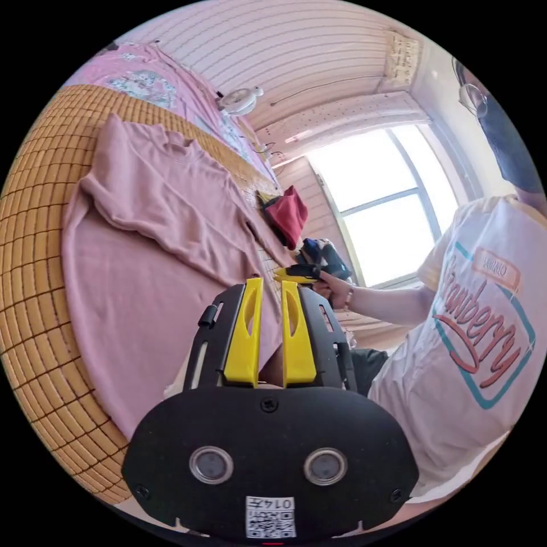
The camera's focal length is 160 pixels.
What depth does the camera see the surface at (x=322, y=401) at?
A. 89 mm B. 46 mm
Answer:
B
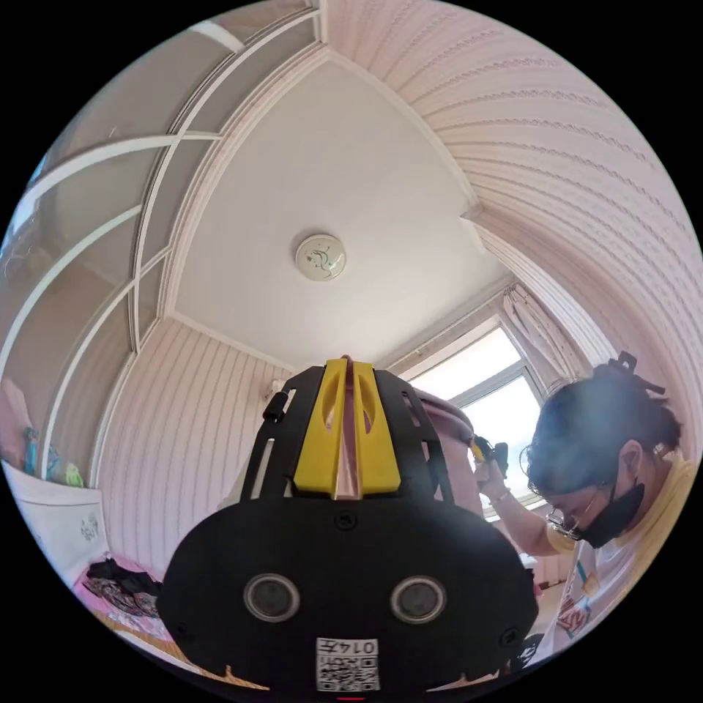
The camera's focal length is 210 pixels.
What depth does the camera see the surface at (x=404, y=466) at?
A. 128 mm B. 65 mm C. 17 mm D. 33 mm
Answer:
B
